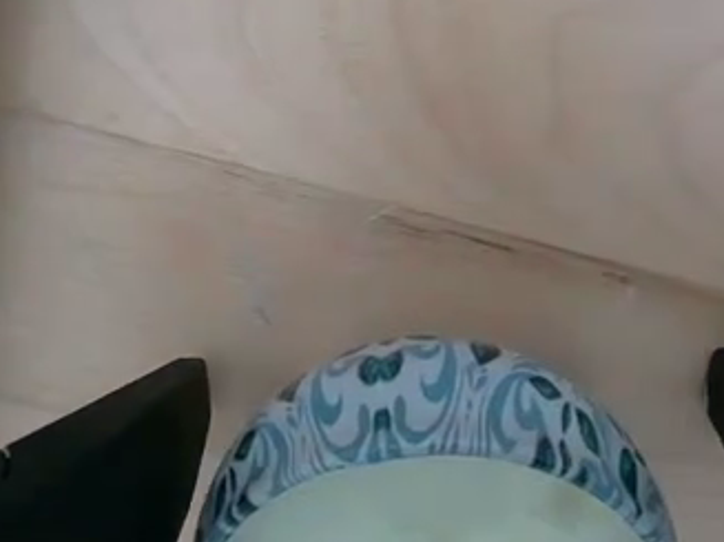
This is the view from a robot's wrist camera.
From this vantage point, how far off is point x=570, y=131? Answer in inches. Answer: 3.4 in, roughly.
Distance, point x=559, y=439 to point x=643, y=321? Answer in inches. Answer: ~1.1 in
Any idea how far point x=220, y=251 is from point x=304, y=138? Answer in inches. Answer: Around 0.8 in.
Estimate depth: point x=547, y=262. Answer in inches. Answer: It's about 3.8 in away.
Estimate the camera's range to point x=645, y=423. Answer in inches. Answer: The camera is 4.0 in from point x=645, y=423.
